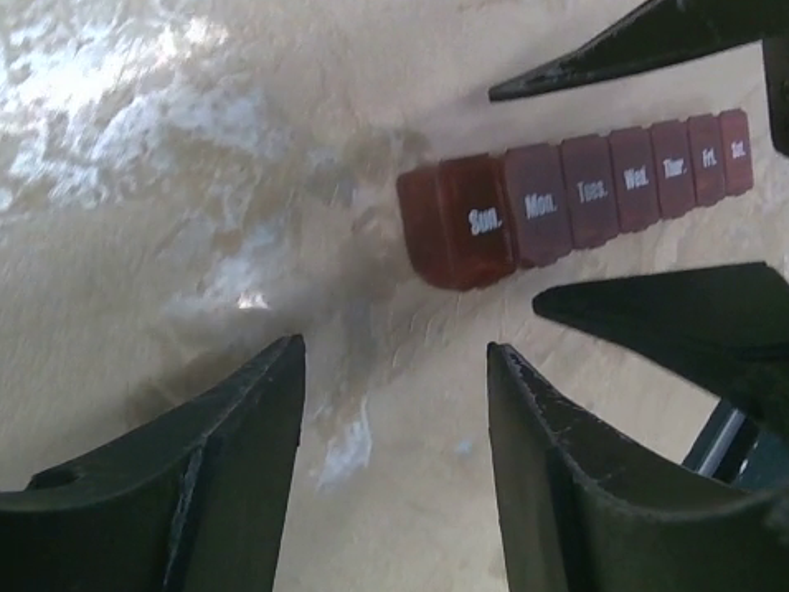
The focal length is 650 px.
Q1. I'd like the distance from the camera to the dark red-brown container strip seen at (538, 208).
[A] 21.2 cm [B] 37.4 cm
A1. A

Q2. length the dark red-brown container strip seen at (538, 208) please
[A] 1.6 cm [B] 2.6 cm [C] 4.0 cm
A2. C

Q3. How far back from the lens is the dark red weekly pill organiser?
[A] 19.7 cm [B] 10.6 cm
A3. A

